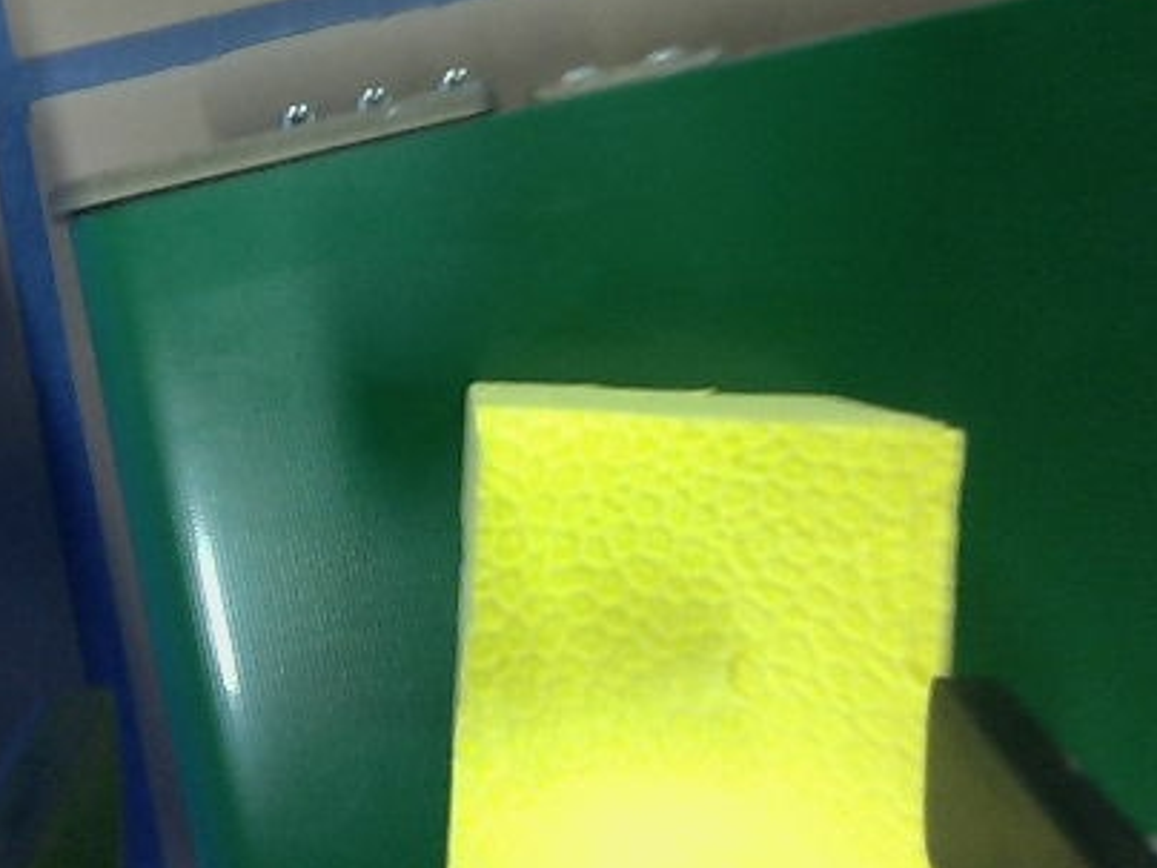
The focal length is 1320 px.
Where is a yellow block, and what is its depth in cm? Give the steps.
Pixel: (708, 608)
Endpoints: (463, 645), (946, 666)
Span in pixels = √((946 - 463)² + (666 - 645)²) = 483 px
Real span ≈ 6.8 cm
Depth = focal length × real span / span in pixels = 1320 × 6.8 / 483 = 18.6 cm
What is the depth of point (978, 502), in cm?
22.3
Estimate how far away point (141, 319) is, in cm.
23.9
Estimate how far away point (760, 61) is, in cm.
22.8
